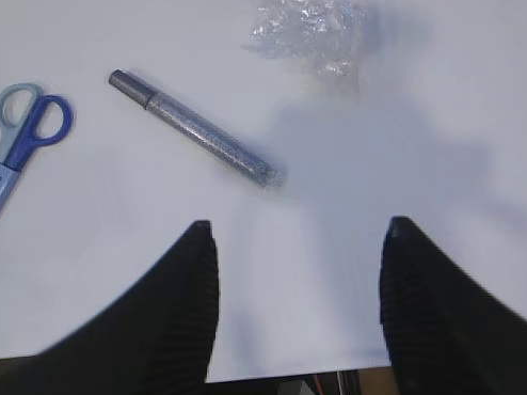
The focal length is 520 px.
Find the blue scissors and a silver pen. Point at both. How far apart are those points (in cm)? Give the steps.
Blue scissors: pixel (18, 143), depth ~ 34.8 cm
Silver pen: pixel (154, 100), depth ~ 34.0 cm
Difference in the image plane ~ 9.5 cm
Depth difference = 34.8 - 34.0 = 0.8 cm
Straight-line distance = sqrt(difference in the image plane**2 + depth difference**2) = sqrt(9.5**2 + 0.8**2) = 9.5 cm
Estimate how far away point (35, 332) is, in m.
0.333
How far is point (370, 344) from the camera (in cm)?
31.3
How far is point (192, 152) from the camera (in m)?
0.344
